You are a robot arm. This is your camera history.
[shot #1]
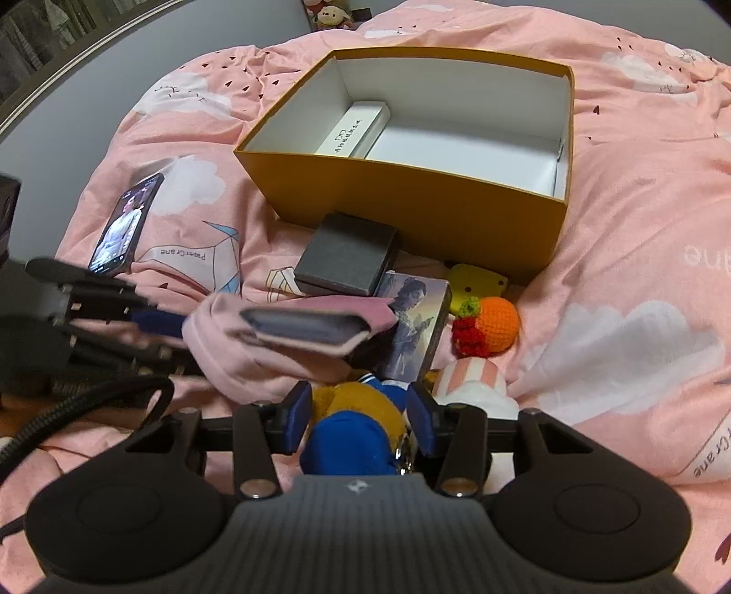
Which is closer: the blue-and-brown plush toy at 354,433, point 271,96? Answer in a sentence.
Looking at the blue-and-brown plush toy at 354,433 and point 271,96, what sits nearer the lens is the blue-and-brown plush toy at 354,433.
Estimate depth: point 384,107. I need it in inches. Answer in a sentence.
The estimated depth of point 384,107 from the camera is 15.8 in.
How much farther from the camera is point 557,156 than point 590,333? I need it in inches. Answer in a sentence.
The distance from the camera to point 557,156 exceeds that to point 590,333 by 5.6 in.
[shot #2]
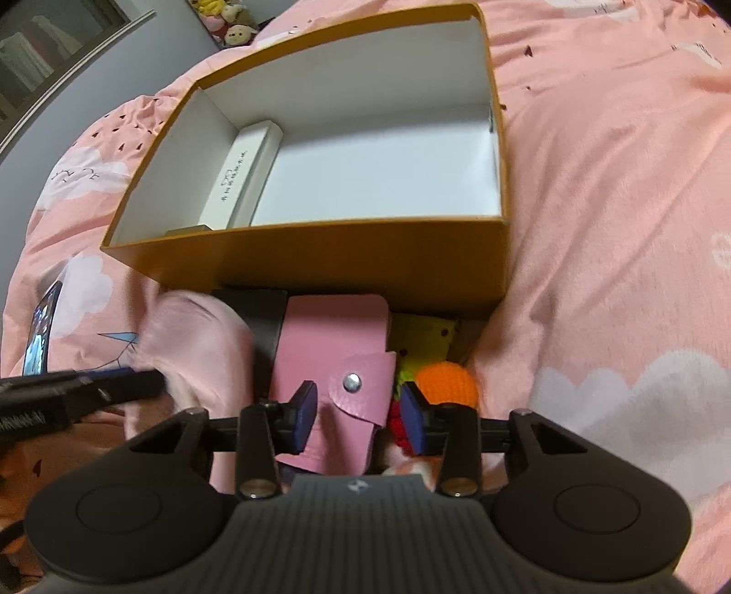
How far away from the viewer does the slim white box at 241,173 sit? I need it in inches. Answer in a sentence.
The slim white box at 241,173 is at a depth of 12.4 in.
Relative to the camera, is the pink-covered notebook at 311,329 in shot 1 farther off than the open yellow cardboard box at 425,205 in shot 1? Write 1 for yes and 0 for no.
0
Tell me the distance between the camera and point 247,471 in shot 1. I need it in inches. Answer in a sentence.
The photo places point 247,471 in shot 1 at a depth of 2.4 in.
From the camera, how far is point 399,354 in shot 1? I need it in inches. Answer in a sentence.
The camera sees point 399,354 in shot 1 at a depth of 9.9 in.
